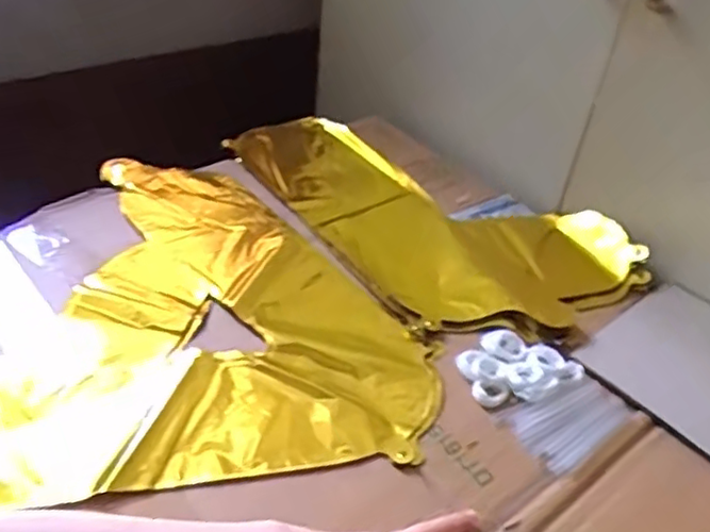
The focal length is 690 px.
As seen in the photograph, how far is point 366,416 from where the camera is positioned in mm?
488

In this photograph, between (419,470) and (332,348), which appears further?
(332,348)

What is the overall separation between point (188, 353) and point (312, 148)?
379 millimetres

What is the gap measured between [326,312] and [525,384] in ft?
0.55

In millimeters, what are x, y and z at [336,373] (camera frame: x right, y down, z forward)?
(-14, 81, 514)

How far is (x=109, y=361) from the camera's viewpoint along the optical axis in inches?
19.98

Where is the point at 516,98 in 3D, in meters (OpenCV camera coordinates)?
(0.263, -0.273, 1.121)

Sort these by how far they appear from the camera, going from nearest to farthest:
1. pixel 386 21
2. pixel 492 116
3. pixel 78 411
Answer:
pixel 78 411 → pixel 386 21 → pixel 492 116

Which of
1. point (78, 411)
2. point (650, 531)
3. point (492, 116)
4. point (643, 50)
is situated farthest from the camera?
point (492, 116)

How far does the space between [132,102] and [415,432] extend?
418 mm

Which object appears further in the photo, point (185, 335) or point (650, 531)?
point (185, 335)

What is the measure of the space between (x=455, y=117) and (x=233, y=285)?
2.063ft

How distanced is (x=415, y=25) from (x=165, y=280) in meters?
0.54

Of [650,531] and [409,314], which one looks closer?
[650,531]

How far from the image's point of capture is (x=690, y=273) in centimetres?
63.3

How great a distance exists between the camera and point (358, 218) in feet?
2.24

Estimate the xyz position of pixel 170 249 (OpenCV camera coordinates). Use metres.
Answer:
(-0.162, -0.015, 0.607)

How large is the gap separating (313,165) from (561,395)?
0.44 metres

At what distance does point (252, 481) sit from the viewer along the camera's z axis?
444 millimetres

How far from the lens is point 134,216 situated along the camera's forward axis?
65.0 cm

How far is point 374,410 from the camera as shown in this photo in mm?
493

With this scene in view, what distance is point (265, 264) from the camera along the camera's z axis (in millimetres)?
609

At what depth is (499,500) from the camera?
1.483 ft
